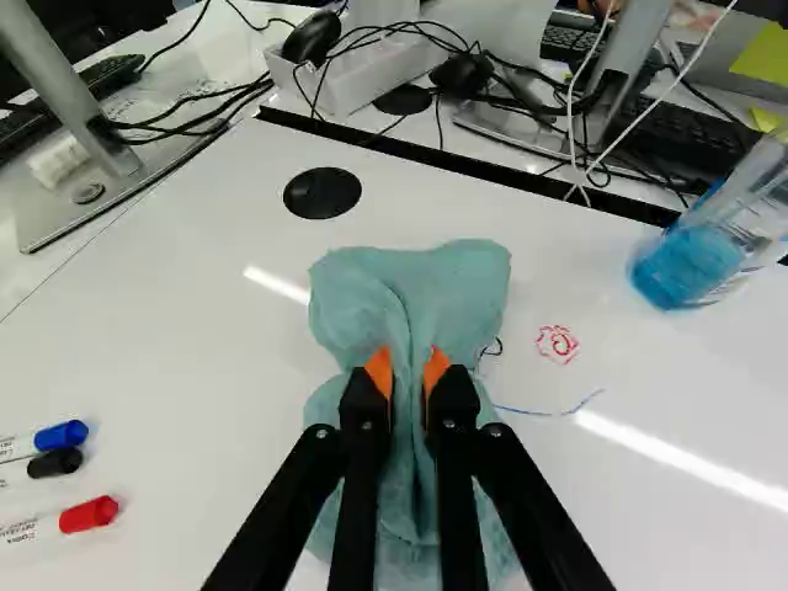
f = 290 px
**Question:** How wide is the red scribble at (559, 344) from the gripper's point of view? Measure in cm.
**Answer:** Probably around 3.3cm.

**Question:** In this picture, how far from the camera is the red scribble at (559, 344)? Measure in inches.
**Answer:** Approximately 9.7in.

